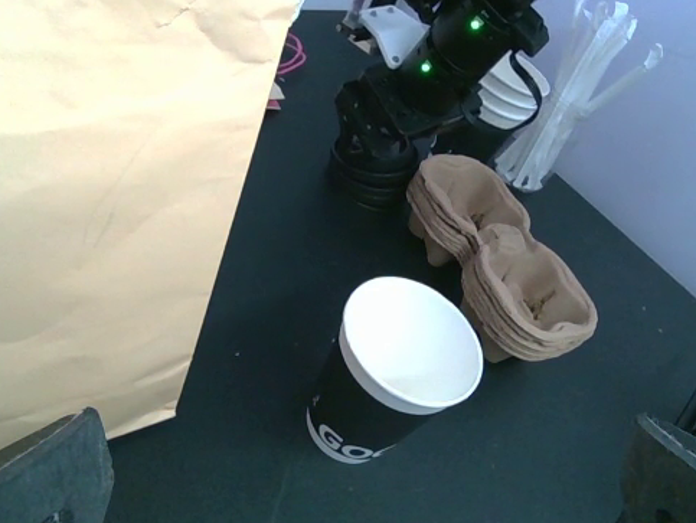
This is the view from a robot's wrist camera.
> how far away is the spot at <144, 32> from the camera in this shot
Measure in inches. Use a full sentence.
The estimated depth of the spot at <144, 32> from the camera is 6.7 inches.
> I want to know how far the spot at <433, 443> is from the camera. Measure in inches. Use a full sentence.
Looking through the camera, the spot at <433, 443> is about 16.4 inches away.
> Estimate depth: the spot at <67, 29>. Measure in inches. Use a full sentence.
The range from the camera to the spot at <67, 29> is 6.2 inches.
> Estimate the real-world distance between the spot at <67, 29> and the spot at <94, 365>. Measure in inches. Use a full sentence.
Going straight from the spot at <67, 29> to the spot at <94, 365> covers 6.4 inches.
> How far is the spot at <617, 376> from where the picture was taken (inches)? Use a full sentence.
Seen from the camera, the spot at <617, 376> lies at a depth of 21.6 inches.
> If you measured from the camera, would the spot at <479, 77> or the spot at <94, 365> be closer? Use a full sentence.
The nearer to the camera, of the spot at <479, 77> and the spot at <94, 365>, is the spot at <94, 365>.
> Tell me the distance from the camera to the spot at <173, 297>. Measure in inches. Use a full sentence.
The spot at <173, 297> is at a depth of 10.5 inches.
